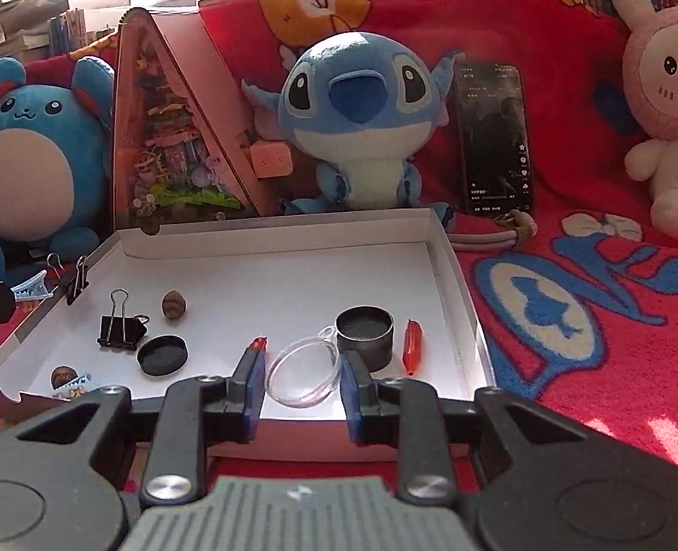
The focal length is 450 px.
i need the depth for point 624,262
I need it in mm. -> It's 329 millimetres away.
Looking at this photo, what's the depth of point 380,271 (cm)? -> Looks like 35.6 centimetres.
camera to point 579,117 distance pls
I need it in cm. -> 42.7 centimetres from the camera.
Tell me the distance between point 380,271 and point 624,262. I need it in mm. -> That's roughly 216 millimetres.
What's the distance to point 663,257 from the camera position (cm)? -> The camera is 32.3 centimetres from point 663,257.
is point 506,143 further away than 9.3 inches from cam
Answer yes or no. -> Yes
